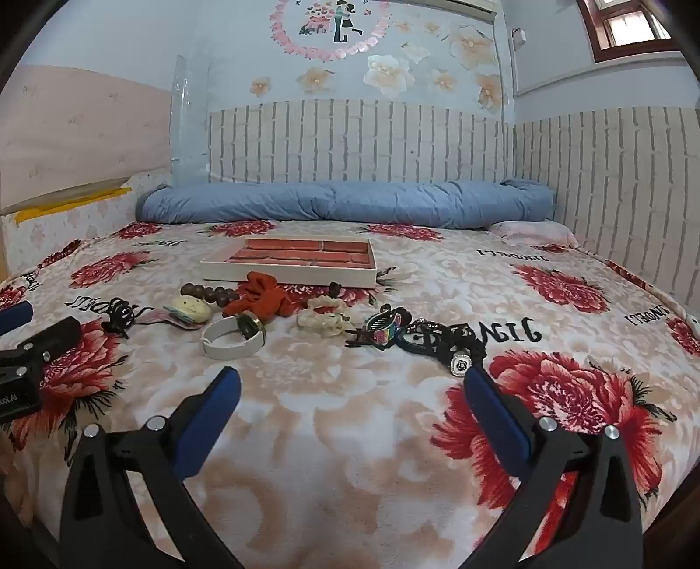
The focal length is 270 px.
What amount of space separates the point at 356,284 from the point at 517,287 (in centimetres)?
33.1

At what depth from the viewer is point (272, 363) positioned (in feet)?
0.874

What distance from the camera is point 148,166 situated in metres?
1.022

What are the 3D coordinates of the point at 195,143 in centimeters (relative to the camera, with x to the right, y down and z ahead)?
(-92.7, -85.7, 124.9)

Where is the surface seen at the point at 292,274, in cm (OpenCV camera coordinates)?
(-9.8, -2.1, 45.2)

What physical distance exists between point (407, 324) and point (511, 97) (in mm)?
1701

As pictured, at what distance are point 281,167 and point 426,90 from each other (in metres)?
0.932

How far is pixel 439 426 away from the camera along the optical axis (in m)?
0.187

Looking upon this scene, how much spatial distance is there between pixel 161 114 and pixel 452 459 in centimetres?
179.5

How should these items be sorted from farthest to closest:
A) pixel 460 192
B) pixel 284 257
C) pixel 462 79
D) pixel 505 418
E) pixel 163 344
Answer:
pixel 462 79
pixel 460 192
pixel 284 257
pixel 163 344
pixel 505 418

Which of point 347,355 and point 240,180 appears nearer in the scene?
point 347,355

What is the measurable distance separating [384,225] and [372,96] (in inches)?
31.68

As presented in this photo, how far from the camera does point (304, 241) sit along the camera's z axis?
66.5 centimetres

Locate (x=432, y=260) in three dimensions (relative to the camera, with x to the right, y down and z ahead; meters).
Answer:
(0.191, -0.063, 0.608)

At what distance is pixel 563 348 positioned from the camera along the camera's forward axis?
10.94 inches

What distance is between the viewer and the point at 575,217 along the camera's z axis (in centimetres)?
83.1

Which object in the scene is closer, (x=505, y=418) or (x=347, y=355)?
(x=505, y=418)

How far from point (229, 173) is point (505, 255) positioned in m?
1.446

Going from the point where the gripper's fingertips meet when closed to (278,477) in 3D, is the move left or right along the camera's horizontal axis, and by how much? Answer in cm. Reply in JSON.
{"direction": "left", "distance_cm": 4.9}

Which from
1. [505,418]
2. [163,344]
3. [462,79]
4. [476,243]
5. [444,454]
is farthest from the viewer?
[462,79]

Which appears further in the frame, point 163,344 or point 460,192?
point 460,192

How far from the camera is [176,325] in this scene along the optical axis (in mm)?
314

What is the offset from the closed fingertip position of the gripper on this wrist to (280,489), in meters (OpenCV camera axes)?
(-0.046, 0.093, 0.003)

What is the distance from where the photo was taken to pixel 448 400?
21.4 cm

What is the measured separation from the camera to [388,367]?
268 millimetres

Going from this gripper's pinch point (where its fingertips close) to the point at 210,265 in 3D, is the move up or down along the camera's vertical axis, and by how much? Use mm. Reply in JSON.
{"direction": "up", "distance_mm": 77}

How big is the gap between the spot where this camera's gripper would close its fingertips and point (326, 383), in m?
0.123
